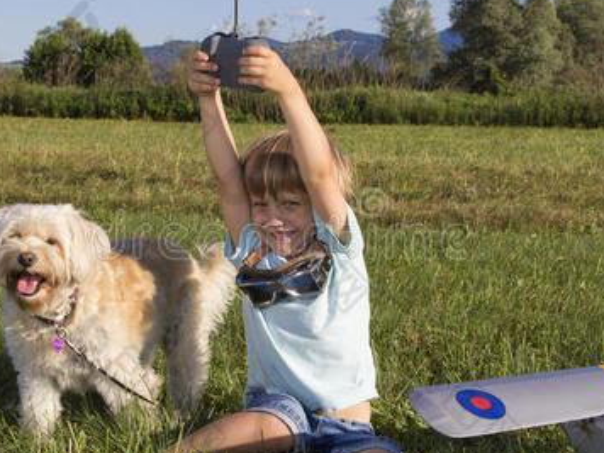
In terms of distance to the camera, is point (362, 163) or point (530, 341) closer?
point (530, 341)

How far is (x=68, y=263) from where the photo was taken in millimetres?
3515

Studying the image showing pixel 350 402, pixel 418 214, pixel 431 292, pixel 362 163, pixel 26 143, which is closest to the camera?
pixel 350 402

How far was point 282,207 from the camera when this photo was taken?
11.3ft

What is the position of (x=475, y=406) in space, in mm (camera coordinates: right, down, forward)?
(574, 594, 2500)

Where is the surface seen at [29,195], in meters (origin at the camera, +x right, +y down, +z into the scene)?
(-3.85, -0.43, 10.58)

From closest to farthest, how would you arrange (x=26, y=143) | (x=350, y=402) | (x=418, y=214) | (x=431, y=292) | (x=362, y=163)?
(x=350, y=402)
(x=431, y=292)
(x=418, y=214)
(x=362, y=163)
(x=26, y=143)

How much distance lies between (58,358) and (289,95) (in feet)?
5.74

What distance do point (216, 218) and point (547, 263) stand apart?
13.5 ft

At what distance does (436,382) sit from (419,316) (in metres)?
0.85

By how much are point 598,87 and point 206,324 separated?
29.0 meters

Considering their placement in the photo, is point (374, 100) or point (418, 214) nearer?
point (418, 214)

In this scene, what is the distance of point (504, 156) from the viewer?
49.9 ft

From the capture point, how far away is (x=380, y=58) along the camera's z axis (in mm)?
31681

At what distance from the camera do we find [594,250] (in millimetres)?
7167

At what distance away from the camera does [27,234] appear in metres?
3.51

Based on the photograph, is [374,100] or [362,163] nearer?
[362,163]

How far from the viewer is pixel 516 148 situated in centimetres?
1748

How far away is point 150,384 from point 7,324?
76cm

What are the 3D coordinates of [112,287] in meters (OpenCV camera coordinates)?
(-0.96, 0.31, 3.79)

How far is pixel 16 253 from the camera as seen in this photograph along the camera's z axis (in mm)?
3391

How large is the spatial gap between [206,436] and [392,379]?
1250 millimetres

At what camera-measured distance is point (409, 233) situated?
8223 mm
